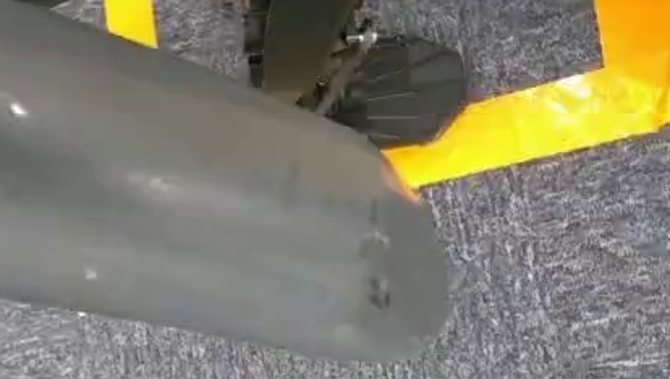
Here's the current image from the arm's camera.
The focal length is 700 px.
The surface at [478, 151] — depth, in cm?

62.6 cm

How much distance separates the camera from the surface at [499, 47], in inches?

24.9 in

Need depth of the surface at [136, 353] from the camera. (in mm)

697 mm

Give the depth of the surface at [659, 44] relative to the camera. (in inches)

23.5 in

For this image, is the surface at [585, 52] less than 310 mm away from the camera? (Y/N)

N

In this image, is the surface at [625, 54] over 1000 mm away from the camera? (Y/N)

N

